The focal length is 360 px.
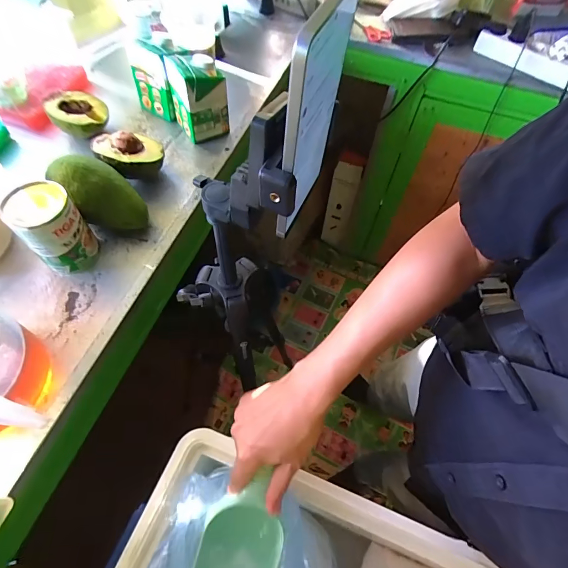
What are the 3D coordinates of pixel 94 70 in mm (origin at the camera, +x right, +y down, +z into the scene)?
(-387, -435, 731)

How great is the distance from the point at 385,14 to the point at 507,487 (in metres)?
0.955

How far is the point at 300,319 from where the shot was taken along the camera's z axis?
1.364 metres

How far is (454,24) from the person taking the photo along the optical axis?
86.6 cm

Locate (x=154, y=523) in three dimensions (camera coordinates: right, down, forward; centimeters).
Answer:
(-15.3, 28.4, 42.5)

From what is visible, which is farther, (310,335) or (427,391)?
(310,335)

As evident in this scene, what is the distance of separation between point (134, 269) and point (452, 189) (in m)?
0.889

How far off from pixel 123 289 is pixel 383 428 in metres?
1.096

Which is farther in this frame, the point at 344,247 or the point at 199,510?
the point at 344,247

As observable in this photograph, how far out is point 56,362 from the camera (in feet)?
1.419

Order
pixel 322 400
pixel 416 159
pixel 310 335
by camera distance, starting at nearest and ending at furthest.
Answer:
pixel 322 400, pixel 416 159, pixel 310 335

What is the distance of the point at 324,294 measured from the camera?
1470mm

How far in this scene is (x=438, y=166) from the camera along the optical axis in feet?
3.205

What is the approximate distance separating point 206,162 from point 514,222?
46.3cm

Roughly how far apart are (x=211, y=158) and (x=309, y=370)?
0.400 meters

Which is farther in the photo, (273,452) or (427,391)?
(427,391)

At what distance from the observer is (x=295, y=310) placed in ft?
4.561

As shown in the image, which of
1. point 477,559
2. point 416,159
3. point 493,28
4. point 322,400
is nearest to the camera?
point 322,400

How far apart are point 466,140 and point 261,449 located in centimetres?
90.2

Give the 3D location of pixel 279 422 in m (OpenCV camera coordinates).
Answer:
(-0.004, 0.137, 0.357)

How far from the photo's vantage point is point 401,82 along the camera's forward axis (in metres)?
0.843

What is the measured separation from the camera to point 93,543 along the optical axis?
1065mm

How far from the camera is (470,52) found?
79.8 cm
